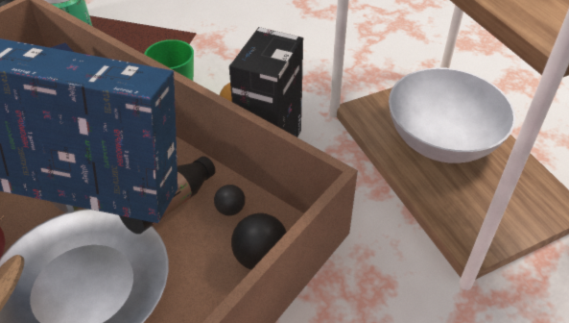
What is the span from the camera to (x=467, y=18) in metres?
1.064

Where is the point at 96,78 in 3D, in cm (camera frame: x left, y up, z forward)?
(18.1, 8.0, 55.7)

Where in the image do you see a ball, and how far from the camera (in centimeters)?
(255, 237), 64.4 centimeters

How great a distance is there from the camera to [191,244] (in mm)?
714

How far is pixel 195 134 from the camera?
80.2 cm

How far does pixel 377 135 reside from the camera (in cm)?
82.4

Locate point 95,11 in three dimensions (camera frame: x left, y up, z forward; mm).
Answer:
(353, 282, 1075)

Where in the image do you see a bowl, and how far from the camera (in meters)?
(450, 114), 0.842 meters

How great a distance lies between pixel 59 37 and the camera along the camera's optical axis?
2.918 feet

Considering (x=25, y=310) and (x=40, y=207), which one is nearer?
(x=25, y=310)

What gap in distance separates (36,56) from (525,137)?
47.5 centimetres

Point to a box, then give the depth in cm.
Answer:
[63, 125], 57.7 cm

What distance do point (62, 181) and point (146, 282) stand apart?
0.482 ft

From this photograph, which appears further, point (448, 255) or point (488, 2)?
point (448, 255)

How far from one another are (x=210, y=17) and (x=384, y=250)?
1.902 ft

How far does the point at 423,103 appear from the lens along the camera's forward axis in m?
0.842

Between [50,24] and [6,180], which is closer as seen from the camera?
[6,180]

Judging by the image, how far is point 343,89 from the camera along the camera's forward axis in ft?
3.020

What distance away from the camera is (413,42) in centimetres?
101.0

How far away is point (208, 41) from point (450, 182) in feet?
1.634
